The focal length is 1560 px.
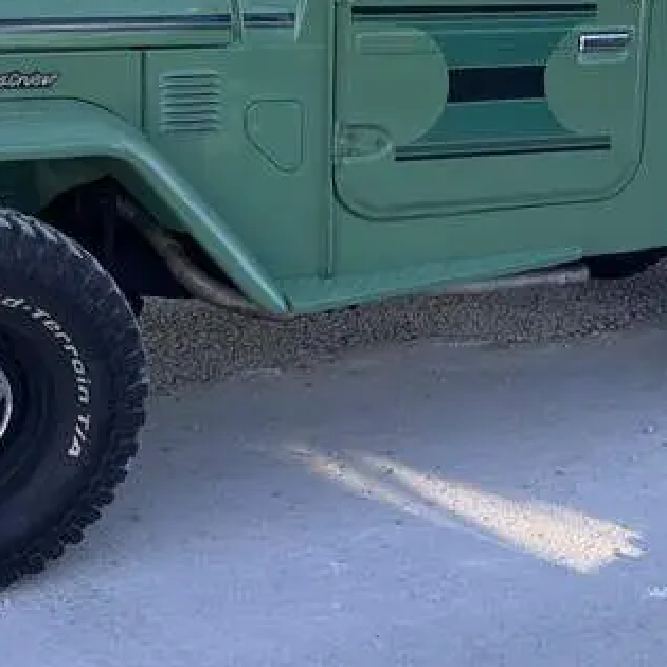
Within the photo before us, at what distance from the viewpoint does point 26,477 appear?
3602 millimetres

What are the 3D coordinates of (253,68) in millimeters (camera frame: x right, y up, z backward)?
(-199, 660, -3849)

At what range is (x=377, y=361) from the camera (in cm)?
537

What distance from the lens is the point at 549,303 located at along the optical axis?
614cm

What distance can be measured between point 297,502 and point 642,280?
2730 mm

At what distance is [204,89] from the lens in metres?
3.80

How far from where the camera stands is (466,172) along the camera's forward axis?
4.26 m

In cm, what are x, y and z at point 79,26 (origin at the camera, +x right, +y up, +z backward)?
(-60, 72, -359)

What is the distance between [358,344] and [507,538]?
5.11 ft

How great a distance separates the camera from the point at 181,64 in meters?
3.76

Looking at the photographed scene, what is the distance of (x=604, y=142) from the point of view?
447 centimetres

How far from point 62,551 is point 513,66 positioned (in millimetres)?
1764

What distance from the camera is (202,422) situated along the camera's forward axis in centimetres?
475

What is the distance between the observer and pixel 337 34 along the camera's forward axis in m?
3.94

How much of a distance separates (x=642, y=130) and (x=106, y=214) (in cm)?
158

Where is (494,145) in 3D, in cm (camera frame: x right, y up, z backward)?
(44, 51, -428)

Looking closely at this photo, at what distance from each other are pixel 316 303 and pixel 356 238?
9.2 inches
